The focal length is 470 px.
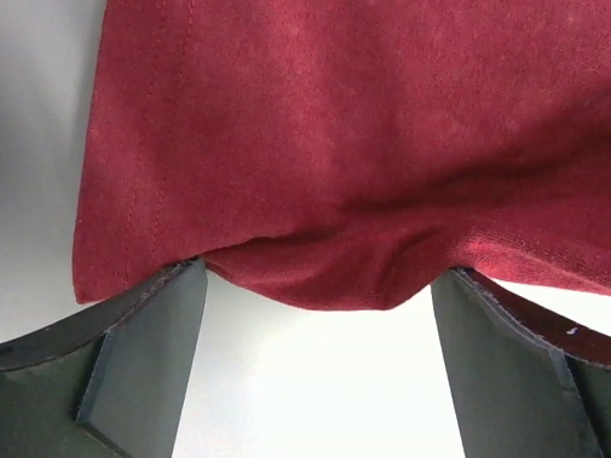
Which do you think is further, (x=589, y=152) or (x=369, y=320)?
(x=369, y=320)

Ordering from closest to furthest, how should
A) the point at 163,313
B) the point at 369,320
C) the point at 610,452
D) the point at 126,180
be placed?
1. the point at 610,452
2. the point at 163,313
3. the point at 126,180
4. the point at 369,320

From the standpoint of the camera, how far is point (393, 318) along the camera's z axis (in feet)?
0.59

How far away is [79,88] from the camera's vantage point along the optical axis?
0.411 feet

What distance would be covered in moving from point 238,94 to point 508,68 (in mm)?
77

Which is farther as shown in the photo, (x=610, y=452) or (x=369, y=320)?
(x=369, y=320)

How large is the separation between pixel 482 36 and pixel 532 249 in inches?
2.43

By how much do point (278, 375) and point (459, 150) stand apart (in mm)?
104

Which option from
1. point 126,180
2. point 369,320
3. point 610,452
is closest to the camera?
point 610,452

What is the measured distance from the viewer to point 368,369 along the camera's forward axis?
0.19 metres

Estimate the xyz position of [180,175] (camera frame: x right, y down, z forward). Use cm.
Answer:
(-3.6, -1.5, 13.5)

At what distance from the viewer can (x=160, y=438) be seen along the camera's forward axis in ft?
0.37

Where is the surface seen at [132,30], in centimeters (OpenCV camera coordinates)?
(-4.5, -5.2, 12.2)

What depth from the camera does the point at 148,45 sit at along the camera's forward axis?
12.4 centimetres

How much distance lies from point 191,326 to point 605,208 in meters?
0.13

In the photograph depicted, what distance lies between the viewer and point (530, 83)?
132 millimetres

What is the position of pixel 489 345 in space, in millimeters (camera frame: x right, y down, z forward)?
(38, 24, 99)

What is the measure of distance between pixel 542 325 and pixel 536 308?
0.034ft

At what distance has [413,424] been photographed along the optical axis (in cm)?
20.6

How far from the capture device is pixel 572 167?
139mm

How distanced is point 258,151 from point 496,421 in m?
0.09

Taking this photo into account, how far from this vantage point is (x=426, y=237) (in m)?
0.14
